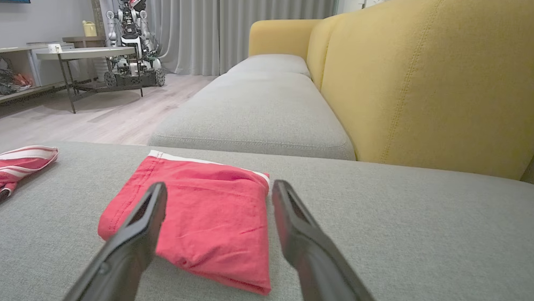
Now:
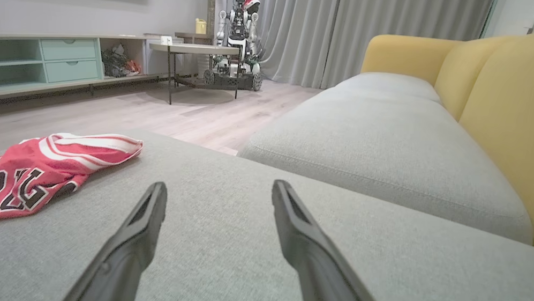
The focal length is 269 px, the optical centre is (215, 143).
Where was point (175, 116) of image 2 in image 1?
[83, 124]
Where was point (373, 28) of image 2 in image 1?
[252, 15]
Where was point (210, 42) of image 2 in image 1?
[103, 43]
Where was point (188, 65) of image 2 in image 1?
[85, 70]
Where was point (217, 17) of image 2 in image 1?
[105, 18]
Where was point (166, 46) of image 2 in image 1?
[56, 54]
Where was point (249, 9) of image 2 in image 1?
[136, 7]
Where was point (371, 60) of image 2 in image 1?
[254, 44]
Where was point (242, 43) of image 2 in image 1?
[137, 41]
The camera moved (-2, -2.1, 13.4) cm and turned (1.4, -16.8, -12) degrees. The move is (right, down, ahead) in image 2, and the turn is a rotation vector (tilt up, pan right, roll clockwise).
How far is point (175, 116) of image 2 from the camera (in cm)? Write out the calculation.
Same point in image 1: (83, 124)
Lens distortion: small
With the camera's turn undone = (83, 124) rotated by (-1.4, 16.8, 12) degrees = (176, 115)
Disparity in x = 176 − 175 = 1 px, too small to triangulate
Estimated depth ≈ 191.9 cm
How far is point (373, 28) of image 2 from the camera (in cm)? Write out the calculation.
Same point in image 1: (252, 15)
Lens distortion: small
With the camera's turn undone = (252, 15) rotated by (-1.4, 16.8, 12) degrees = (366, 30)
Disparity in x = 366 − 373 = -7 px, too small to triangulate
Estimated depth ≈ 289.8 cm
